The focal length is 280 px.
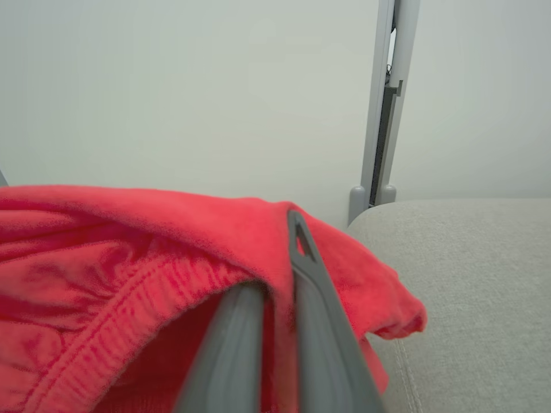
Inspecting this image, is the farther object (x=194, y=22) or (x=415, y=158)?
(x=415, y=158)

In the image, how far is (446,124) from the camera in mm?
636

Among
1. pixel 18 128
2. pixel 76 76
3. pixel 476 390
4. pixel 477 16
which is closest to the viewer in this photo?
pixel 476 390

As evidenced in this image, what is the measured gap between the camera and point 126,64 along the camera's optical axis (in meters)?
0.59

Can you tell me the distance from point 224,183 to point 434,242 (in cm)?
52.3

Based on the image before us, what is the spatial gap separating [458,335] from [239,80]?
0.58 metres

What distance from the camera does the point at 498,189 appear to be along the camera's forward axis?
0.72 m

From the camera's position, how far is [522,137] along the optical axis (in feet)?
2.10

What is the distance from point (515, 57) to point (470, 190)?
0.33 metres

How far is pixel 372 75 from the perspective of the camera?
0.59 metres

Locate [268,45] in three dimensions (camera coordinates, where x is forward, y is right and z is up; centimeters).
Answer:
(56.4, -1.4, 33.0)

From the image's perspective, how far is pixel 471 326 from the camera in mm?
251

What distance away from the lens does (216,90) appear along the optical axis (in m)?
0.61

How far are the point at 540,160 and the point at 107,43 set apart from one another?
1049 millimetres

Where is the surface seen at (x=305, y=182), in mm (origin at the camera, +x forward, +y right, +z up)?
(732, 78, 63)

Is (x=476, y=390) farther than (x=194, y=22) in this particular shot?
No

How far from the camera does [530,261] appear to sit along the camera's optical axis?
0.30 metres

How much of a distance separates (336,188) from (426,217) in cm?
34.3

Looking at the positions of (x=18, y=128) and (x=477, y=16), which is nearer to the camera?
(x=477, y=16)

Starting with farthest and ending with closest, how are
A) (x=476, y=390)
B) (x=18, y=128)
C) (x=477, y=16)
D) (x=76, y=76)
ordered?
(x=18, y=128) > (x=76, y=76) > (x=477, y=16) > (x=476, y=390)

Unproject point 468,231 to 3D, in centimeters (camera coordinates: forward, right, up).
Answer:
(36.5, 25.9, -3.4)

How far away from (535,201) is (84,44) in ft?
2.97

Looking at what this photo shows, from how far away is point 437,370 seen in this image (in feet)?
0.76
